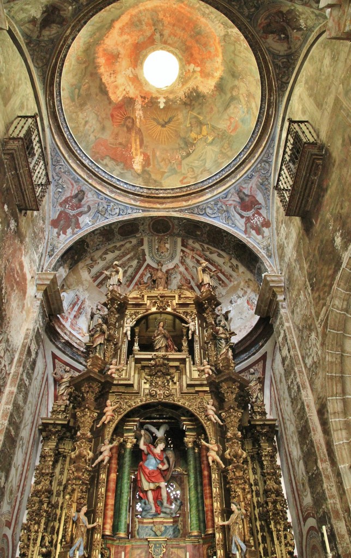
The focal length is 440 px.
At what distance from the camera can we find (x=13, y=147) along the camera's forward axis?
31.5 feet

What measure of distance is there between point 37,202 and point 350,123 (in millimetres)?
7440

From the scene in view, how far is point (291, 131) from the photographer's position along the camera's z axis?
1123cm

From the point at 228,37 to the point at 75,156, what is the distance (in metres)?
6.03

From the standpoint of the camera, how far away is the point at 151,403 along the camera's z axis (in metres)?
11.3

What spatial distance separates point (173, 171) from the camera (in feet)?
51.6

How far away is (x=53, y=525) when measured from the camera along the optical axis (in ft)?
33.5

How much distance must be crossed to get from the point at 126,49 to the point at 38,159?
5.52m

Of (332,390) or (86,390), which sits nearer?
(332,390)

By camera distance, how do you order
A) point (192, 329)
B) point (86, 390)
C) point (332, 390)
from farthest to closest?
point (192, 329)
point (86, 390)
point (332, 390)

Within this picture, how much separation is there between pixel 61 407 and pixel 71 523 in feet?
11.8

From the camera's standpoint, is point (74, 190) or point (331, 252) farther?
point (74, 190)

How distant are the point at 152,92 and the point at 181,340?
28.4 ft

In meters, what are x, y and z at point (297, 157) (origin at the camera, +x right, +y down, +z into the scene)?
(3.04, -3.04, 11.10)

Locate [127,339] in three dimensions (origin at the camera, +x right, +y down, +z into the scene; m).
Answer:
(-1.43, 1.82, 13.31)

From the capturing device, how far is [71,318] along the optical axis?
14609 millimetres

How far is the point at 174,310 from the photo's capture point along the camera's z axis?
1413 cm

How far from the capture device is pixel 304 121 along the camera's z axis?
35.7 feet

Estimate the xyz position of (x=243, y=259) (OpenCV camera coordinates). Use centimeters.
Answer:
(221, -65, 1450)

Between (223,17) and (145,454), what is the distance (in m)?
12.5

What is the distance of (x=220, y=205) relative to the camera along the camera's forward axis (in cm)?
1481

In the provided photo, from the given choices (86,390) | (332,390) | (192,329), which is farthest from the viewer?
(192,329)

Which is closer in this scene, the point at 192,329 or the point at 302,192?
the point at 302,192
